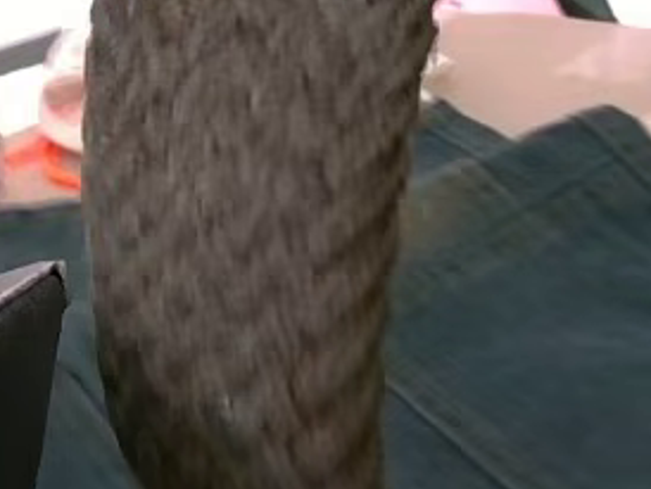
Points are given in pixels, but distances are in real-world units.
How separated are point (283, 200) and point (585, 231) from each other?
0.314m

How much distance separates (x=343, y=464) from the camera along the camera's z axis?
0.276ft

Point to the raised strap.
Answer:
[248, 309]

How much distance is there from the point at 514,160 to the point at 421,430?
145 mm

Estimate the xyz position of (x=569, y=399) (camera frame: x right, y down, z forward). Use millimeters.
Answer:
(80, 51, 306)

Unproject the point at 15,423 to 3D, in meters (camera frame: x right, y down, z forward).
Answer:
(-0.028, 0.016, 0.082)

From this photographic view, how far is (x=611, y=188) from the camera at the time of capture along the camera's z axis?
1.280 ft

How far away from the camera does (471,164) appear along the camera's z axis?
395mm

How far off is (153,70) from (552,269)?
0.295 m

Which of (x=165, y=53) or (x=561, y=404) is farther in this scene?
(x=561, y=404)

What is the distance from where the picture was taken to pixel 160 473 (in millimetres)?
92

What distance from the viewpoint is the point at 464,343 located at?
33.5 centimetres

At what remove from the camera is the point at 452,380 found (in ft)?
1.047

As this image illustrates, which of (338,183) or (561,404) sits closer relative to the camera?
(338,183)

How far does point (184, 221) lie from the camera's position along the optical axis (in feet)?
0.286

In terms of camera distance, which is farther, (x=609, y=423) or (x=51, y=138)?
(x=51, y=138)

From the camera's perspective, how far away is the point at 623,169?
1.299ft
